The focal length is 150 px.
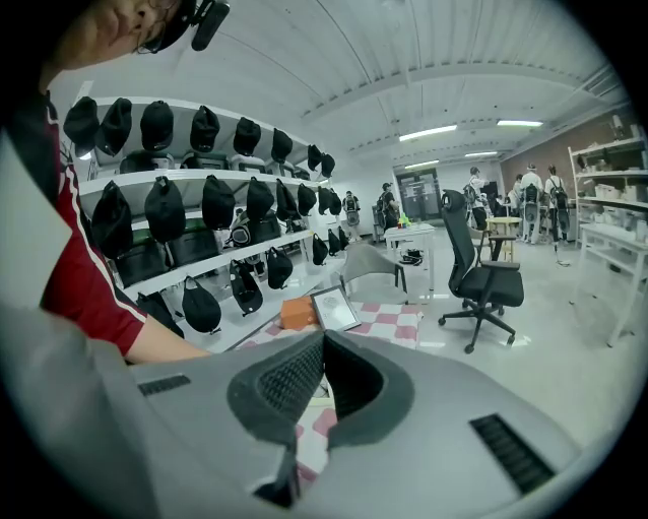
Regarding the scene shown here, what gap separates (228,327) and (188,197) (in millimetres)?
795

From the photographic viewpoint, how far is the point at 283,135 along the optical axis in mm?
866

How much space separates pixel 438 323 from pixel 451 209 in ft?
3.275

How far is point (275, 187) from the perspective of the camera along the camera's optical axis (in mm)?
986

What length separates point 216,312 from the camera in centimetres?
52.3

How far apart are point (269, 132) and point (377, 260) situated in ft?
4.398

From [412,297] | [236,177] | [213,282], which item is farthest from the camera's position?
[213,282]

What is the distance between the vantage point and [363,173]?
13.654ft

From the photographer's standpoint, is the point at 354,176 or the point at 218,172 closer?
the point at 218,172

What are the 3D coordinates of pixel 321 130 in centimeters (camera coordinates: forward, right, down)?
(243.7, -4.8, -249.4)

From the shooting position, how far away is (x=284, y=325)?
62.9cm

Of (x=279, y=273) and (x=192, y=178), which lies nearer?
(x=192, y=178)

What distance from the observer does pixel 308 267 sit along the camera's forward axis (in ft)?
5.374

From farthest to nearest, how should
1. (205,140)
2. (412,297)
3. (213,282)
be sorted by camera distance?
(213,282), (412,297), (205,140)

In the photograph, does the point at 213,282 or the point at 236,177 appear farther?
the point at 213,282

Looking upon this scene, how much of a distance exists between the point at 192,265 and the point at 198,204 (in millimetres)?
708

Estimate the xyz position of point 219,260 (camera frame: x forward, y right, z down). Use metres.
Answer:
(0.621, -0.475, 0.006)

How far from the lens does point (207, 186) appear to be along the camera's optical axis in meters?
0.523

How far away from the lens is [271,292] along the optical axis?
3.597 ft

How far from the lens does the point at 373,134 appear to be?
2.791m

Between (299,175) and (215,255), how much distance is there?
3.488ft

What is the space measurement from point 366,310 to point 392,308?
11.5 cm

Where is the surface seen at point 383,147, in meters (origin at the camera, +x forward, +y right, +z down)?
(3.157, 1.477, -2.769)
